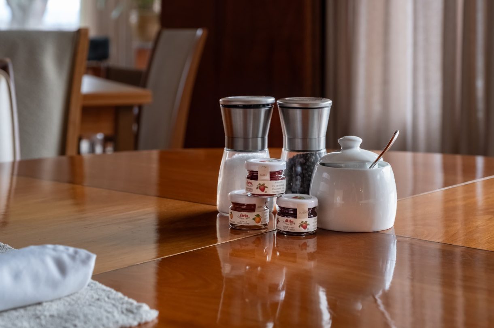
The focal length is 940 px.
Find the true width of the mini jam jar seen at (x=297, y=214).
4.5 cm.
Hey, how wide's the white ceramic sugar bowl?
8.9 cm.
How far is the mini jam jar seen at (x=297, y=214) from me, looking through this camera?
99.1 cm.
Compute the norm of the vector from the mini jam jar seen at (x=297, y=214) to the white ceramic sugar bowl seen at (x=354, y=190).
6.8 cm.
